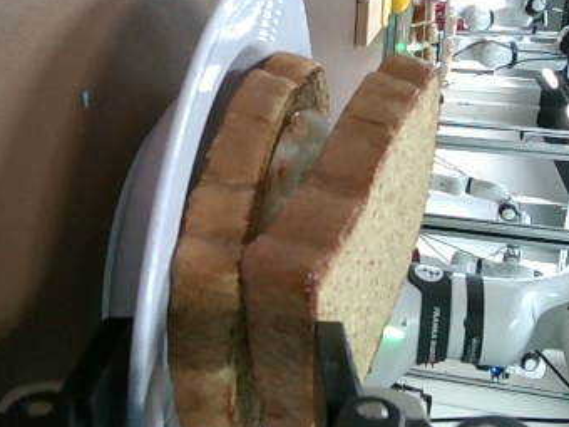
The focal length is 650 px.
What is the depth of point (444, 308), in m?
0.795
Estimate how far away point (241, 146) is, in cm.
19.3
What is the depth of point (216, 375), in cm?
17.4
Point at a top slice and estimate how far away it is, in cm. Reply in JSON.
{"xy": [369, 176], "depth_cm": 18.1}
